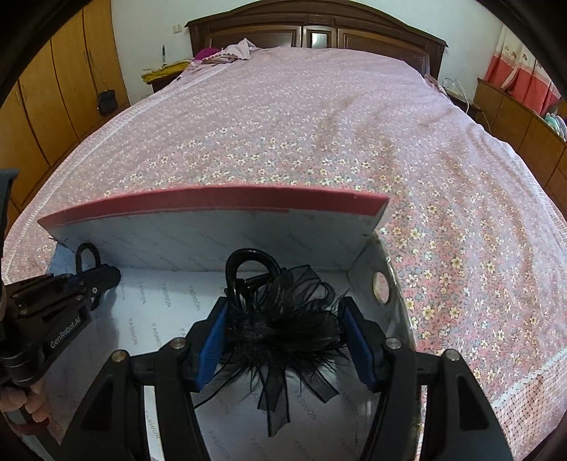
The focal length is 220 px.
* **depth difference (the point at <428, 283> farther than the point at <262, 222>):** 37 mm
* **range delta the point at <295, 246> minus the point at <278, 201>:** 28 mm
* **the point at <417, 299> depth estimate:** 137 mm
